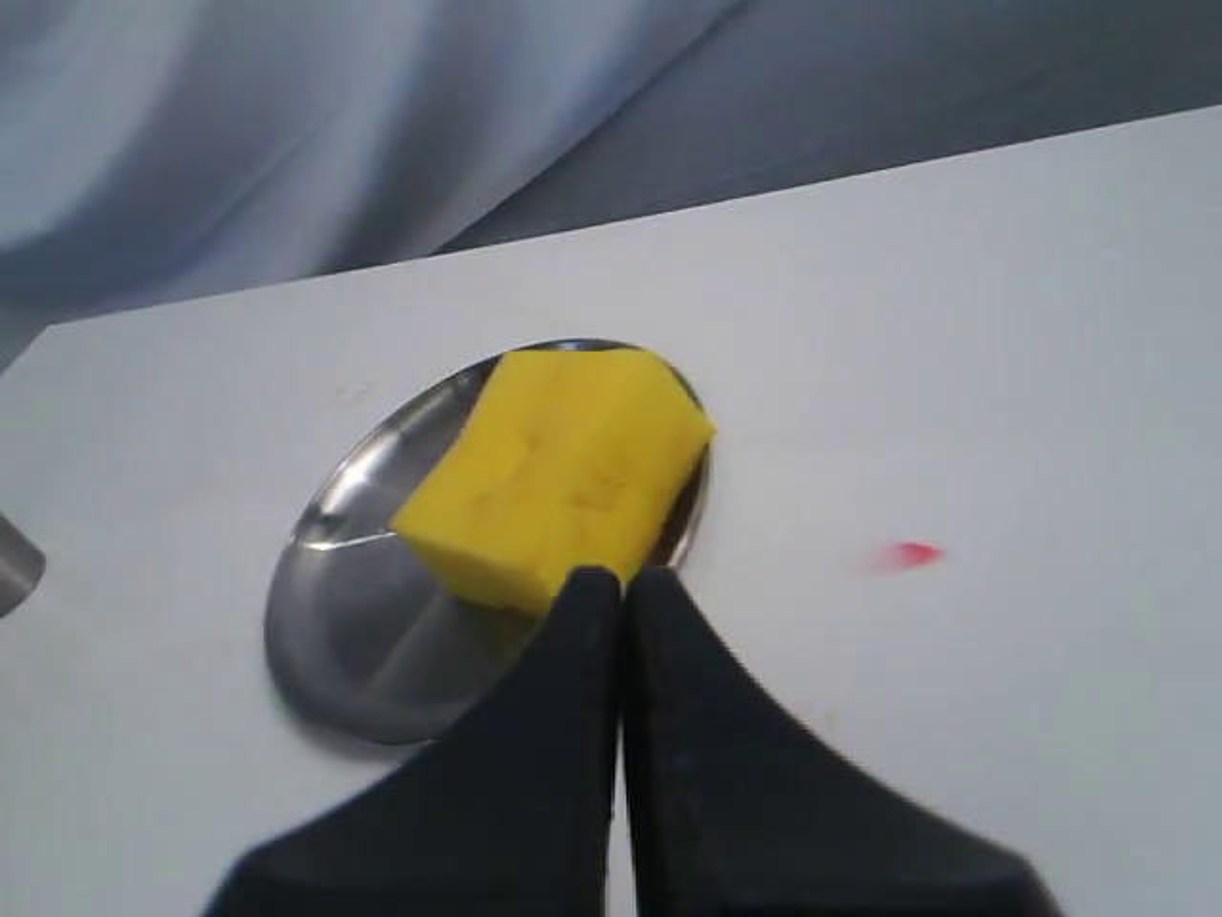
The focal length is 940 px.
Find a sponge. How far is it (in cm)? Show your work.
Location: (575, 453)
Opposite edges: (477, 601), (645, 353)
Size in the image = √((645 − 477)² + (601 − 353)²) = 300 px
True size ≈ 14.8 cm
Depth = focal length × true size / size in the image = 940 × 14.8 / 300 = 46.4 cm
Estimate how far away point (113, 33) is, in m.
0.772
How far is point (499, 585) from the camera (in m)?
0.438
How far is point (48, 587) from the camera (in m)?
0.663
